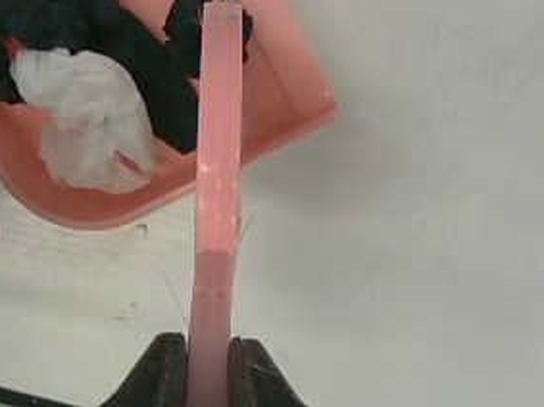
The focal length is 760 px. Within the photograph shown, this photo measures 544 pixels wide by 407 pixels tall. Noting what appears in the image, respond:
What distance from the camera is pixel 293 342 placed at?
39.0 centimetres

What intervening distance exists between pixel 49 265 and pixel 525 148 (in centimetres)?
24.0

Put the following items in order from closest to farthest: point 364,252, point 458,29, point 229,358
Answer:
point 229,358
point 458,29
point 364,252

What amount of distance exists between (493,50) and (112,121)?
184 mm

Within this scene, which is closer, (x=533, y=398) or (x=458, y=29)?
(x=458, y=29)

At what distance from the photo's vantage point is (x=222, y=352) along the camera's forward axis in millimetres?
133

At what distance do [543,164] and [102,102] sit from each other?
217 millimetres

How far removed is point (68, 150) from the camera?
28.9 centimetres

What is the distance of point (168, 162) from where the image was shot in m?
0.301

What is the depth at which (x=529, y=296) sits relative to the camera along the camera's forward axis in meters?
0.388

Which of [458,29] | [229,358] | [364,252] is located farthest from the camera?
[364,252]

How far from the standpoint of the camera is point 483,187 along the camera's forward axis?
0.374 meters

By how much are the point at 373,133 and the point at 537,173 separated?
3.22 inches

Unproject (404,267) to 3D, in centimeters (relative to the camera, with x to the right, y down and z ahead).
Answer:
(6.6, 3.3, 38.2)

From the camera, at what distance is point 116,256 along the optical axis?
0.376 m

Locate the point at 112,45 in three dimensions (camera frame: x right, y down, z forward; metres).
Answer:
(-0.058, -0.057, 0.277)

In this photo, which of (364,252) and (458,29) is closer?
(458,29)

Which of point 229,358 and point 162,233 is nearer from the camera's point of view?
point 229,358

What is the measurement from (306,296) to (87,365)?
0.121 m

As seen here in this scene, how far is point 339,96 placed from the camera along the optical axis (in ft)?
1.189

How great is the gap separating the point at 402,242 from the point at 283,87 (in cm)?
12.2

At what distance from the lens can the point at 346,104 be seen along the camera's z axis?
0.362 m

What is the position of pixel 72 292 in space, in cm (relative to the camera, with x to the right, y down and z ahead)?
(-10.2, 4.6, 38.0)
